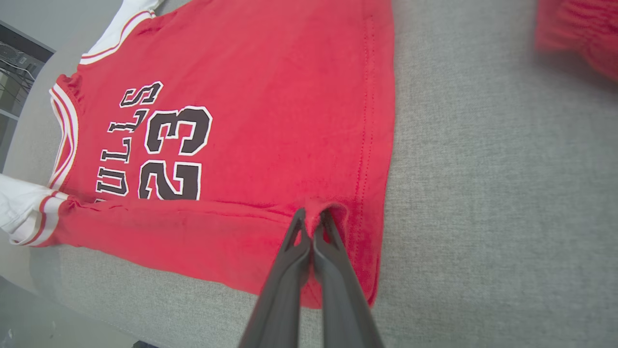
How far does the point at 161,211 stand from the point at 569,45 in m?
0.24

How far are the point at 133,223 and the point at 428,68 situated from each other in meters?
0.23

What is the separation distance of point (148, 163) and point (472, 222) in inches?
9.51

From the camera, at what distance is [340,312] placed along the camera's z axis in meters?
0.06

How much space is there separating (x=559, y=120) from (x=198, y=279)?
0.781 feet

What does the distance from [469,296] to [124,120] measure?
318 mm

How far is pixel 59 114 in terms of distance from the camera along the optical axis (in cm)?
30.3

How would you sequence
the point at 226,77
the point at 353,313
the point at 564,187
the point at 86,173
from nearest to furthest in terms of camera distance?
the point at 353,313, the point at 564,187, the point at 226,77, the point at 86,173

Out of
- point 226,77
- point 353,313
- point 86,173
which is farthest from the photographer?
point 86,173

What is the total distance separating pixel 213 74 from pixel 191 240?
0.442 ft

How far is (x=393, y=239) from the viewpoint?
0.13m

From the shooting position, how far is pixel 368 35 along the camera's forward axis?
0.15 metres

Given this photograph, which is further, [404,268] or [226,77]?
[226,77]

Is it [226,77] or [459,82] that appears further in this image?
[226,77]

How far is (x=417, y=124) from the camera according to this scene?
0.14m

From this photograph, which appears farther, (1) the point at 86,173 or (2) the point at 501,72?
(1) the point at 86,173

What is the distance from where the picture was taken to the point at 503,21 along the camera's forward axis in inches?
5.14

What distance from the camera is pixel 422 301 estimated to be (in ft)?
0.40

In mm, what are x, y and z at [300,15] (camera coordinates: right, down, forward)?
(-6, -117, 175)

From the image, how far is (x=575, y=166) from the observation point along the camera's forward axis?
108 mm

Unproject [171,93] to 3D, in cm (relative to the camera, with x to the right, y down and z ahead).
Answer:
(-12.5, -7.3, 21.5)

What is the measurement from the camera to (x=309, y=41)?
0.17 m

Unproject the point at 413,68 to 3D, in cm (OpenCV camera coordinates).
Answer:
(6.3, -6.3, 14.3)
